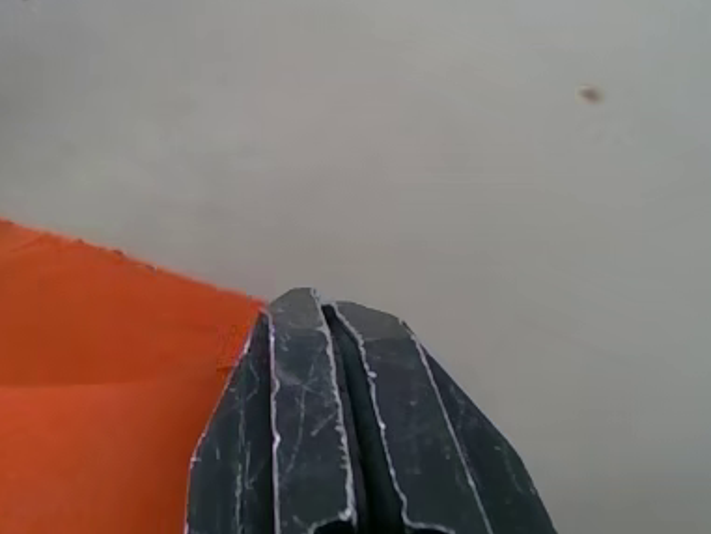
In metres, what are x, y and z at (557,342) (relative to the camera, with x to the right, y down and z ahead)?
(0.031, 0.011, 0.117)

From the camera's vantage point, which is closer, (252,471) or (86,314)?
(252,471)

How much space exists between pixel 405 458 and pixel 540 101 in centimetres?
10.1

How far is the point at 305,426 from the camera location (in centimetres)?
6.6

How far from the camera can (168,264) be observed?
113 millimetres

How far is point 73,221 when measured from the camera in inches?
4.50

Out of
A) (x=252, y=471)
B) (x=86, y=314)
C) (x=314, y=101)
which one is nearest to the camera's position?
(x=252, y=471)

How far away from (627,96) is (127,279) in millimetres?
105

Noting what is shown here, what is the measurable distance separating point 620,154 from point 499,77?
28 mm

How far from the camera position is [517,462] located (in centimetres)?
7.0

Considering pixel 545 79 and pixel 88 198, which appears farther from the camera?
pixel 545 79

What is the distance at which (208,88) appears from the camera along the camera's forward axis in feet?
0.443

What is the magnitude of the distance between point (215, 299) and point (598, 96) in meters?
0.089

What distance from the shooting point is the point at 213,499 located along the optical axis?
62mm

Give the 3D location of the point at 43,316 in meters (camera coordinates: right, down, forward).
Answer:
(-0.046, 0.007, 0.104)

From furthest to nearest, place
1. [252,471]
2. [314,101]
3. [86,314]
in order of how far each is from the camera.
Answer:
[314,101], [86,314], [252,471]

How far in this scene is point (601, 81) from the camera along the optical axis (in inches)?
6.02

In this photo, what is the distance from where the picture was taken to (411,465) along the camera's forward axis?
2.48 inches

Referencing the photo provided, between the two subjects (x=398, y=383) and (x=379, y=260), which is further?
(x=379, y=260)

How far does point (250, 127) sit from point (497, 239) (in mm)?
48

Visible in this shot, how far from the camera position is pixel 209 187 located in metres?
0.123

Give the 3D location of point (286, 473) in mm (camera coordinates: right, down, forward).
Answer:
(-6, 17, 62)
